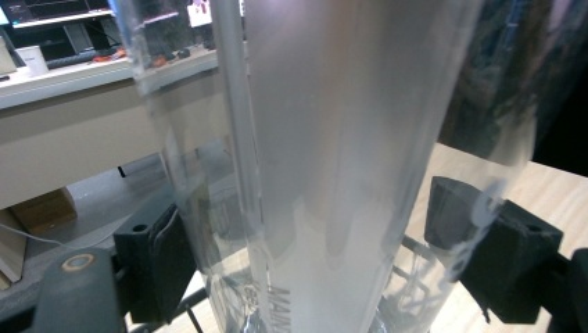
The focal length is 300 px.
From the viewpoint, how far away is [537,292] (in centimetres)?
7.0

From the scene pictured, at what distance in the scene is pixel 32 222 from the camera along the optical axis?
4.972 feet

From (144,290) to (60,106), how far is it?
141.1 cm

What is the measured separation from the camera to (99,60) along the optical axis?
1.272 metres

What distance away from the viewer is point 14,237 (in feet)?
4.535

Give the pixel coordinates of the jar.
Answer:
(333, 151)

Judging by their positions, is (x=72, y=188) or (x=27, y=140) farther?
(x=72, y=188)

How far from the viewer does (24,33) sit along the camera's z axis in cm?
176.4

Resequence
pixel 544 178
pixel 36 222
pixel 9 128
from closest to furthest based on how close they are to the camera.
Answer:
1. pixel 544 178
2. pixel 9 128
3. pixel 36 222

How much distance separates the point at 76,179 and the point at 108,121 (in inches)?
11.39

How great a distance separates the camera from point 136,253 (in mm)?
66

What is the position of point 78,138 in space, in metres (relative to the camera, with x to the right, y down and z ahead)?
(-0.882, -0.117, 1.221)

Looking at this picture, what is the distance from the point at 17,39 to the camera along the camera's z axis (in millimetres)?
1758

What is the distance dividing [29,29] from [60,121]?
1084 mm

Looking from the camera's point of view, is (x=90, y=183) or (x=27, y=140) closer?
(x=27, y=140)

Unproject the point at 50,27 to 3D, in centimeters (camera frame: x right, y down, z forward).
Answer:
(-147.7, -84.7, 181.2)

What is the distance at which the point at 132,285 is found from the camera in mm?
68

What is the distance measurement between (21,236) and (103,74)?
94.1cm
